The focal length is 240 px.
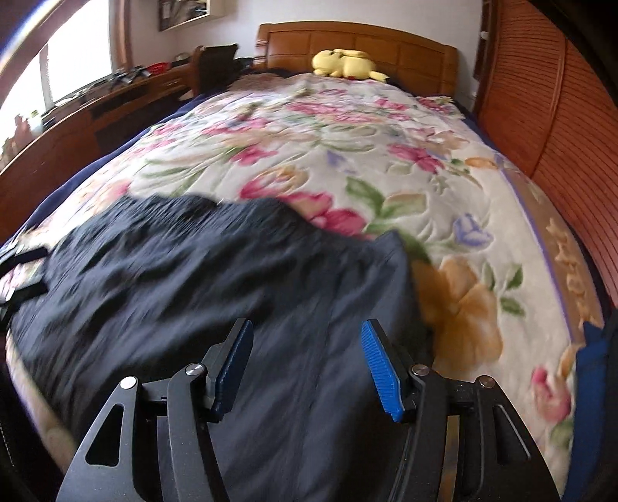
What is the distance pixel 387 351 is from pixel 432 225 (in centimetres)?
24.3

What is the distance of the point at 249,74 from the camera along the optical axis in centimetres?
113.6

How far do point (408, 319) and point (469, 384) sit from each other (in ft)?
0.35

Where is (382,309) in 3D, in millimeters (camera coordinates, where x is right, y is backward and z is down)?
(58, -176, 36)

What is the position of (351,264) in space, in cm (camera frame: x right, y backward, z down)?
(4.0, -21.3, 0.1)

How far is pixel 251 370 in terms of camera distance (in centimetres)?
14.8

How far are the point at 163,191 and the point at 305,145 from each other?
0.26 meters

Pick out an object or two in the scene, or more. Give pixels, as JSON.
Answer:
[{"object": "desk", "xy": [97, 112]}]

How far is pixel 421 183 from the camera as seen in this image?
0.34 m

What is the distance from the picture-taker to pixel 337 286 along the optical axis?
0.20 m

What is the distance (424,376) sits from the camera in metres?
0.07

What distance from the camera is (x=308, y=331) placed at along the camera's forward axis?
16.8 cm

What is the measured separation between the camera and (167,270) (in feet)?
0.63

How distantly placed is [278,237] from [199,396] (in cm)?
18.2

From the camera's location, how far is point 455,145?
0.47 m

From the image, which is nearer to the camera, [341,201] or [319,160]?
[341,201]

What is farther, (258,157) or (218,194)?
(258,157)

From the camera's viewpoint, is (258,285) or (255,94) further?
(255,94)
